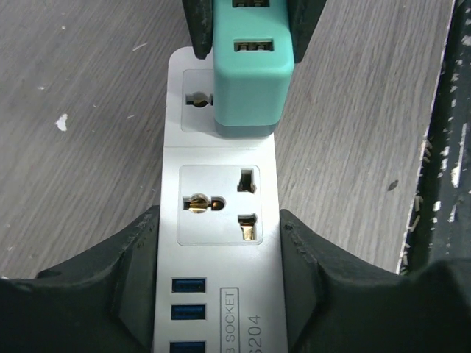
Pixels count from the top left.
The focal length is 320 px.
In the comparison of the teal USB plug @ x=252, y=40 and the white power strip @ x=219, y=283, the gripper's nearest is the white power strip.
